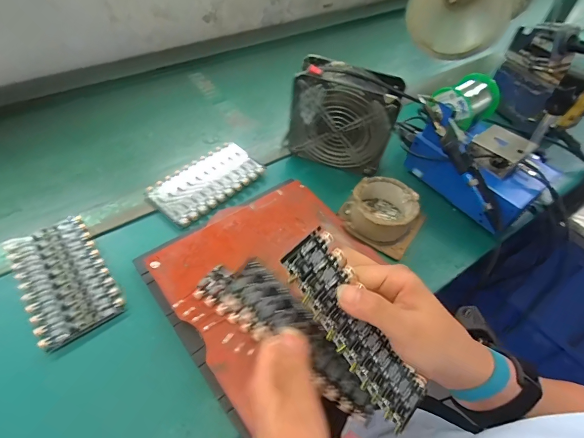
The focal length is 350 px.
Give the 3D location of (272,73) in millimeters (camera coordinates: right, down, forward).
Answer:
(-42, -319, 770)

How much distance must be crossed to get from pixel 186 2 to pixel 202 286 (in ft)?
2.204

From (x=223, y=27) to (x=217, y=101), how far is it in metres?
0.304

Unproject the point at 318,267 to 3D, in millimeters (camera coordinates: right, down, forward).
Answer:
(19, 34, 252)

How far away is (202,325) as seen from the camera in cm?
35.7

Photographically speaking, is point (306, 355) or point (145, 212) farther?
point (145, 212)

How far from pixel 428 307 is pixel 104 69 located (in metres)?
0.787

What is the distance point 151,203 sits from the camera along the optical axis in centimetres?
49.7

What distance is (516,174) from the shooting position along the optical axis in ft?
1.604

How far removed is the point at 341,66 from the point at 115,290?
15.94 inches

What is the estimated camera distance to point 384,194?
1.724 feet

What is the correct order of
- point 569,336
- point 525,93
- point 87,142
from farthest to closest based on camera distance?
point 569,336 > point 525,93 > point 87,142

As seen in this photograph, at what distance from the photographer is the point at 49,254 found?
0.434 m

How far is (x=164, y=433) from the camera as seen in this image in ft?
1.139

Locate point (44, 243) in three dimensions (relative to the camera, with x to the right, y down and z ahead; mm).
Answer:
(-308, 31, 442)

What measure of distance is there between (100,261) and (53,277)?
5.2cm

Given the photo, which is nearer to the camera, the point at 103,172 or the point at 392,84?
the point at 392,84

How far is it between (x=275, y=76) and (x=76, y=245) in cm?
52.7

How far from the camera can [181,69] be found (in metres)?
0.748

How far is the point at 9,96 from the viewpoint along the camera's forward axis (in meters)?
0.650

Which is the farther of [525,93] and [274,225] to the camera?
[525,93]

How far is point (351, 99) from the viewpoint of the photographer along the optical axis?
47.0 cm

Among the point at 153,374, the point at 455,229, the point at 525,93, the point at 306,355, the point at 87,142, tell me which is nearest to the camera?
the point at 306,355
